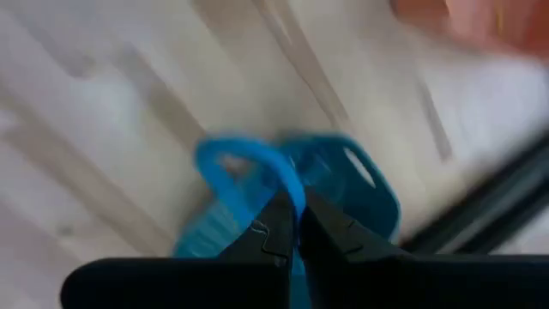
Does point column 202, row 192 appear closer to the camera than point column 150, row 45 in this picture? Return a boolean. -> false
Guess how far point column 508, row 134 is from the lens. (Unit: metres) -> 0.276 metres
What's the depth of point column 413, row 259 in this frame? (Unit: metres) -> 0.038 metres
